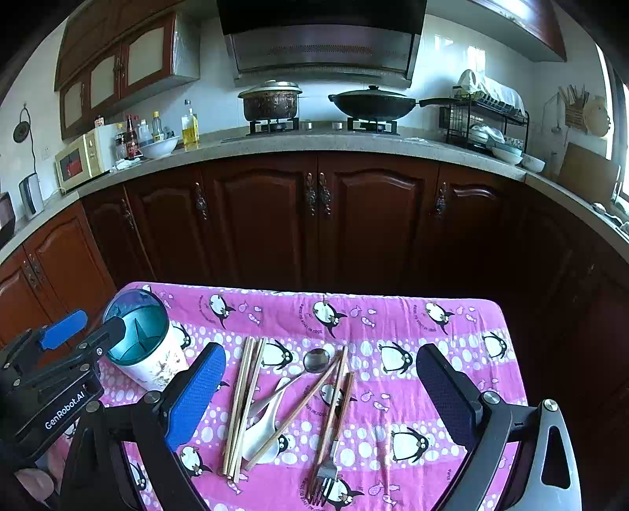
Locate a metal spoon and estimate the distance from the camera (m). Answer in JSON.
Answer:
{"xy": [315, 362], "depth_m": 0.361}

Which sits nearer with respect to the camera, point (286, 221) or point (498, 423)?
point (498, 423)

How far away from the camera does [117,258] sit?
931mm

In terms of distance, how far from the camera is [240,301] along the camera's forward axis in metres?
0.410

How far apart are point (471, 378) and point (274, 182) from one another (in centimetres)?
73.6

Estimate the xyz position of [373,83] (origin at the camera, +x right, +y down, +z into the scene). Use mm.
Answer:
(276, -960, 880)

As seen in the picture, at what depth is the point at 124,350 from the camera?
27.4 centimetres

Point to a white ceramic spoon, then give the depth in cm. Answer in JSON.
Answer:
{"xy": [263, 429], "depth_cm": 27.4}

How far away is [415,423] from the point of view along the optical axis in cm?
27.1

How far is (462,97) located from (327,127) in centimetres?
73.1

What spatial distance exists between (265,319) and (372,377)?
0.200 metres

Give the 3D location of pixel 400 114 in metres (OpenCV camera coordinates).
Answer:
(0.317, -0.629, 0.727)

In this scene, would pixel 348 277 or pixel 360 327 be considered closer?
pixel 360 327

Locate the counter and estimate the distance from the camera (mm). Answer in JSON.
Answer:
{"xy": [315, 146], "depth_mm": 633}

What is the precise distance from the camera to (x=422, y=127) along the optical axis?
39.69 inches

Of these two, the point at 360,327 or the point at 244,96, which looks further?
the point at 244,96

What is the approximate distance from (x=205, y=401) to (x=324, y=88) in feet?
4.252

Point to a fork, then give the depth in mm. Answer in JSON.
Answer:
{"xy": [324, 476], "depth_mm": 216}

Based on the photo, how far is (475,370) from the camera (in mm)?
313

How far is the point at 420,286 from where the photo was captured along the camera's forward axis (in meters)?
0.945

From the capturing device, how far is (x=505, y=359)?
0.308 metres
